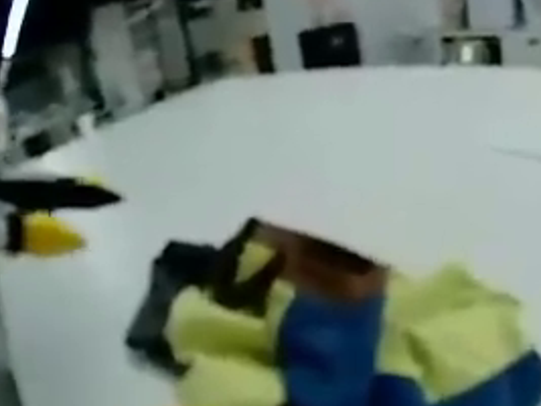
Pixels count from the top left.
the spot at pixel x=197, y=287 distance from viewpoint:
0.317 m
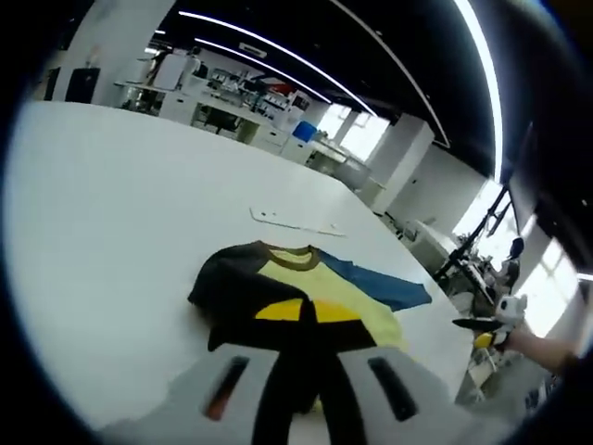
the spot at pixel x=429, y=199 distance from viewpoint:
4.466 m
